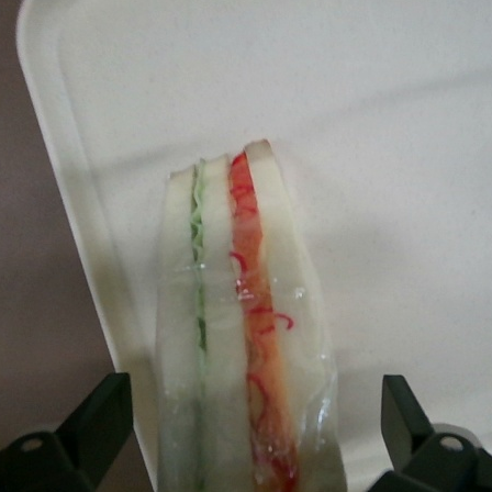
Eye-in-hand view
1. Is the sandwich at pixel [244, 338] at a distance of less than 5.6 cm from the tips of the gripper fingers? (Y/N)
Y
